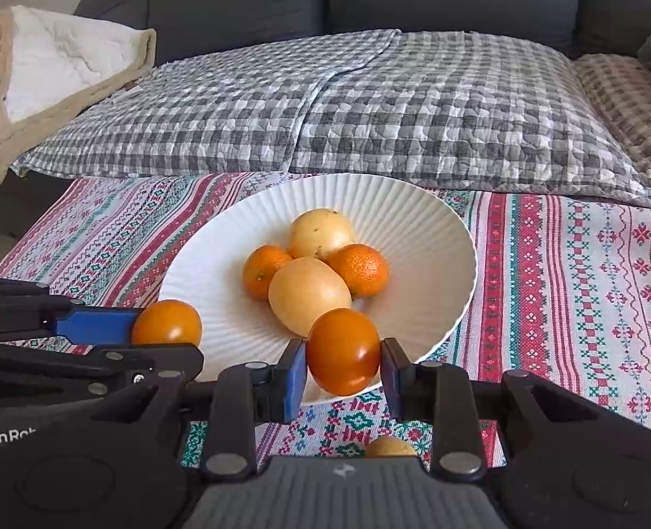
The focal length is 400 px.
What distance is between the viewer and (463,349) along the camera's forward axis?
0.226 metres

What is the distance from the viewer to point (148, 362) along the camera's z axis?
0.137 meters

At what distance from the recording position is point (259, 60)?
0.682m

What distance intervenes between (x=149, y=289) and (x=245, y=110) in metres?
0.252

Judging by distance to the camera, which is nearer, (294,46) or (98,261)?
(98,261)

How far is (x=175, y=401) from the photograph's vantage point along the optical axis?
79mm

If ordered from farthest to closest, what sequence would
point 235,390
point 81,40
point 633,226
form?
point 81,40
point 633,226
point 235,390

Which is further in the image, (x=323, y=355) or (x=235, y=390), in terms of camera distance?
(x=323, y=355)

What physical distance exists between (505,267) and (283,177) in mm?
240

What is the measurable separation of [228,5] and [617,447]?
1101mm

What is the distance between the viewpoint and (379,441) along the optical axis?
0.595ft

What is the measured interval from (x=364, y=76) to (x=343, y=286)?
0.347 meters

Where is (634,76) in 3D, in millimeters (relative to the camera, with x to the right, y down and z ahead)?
(488, -297, 433)

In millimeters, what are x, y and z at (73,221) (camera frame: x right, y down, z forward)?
(-345, -57, 462)

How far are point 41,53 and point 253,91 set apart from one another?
1064 millimetres

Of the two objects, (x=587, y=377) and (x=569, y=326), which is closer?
(x=587, y=377)

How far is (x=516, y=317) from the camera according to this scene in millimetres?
233

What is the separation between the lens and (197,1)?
2.858 ft

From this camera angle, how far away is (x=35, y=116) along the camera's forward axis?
2.574ft

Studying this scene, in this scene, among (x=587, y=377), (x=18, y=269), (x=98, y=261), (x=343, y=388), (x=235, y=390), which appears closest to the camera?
(x=235, y=390)

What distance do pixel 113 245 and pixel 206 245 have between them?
166mm

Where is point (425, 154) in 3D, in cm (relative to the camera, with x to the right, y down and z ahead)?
(9.3, -10.4, 35.5)

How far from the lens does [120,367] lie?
122mm
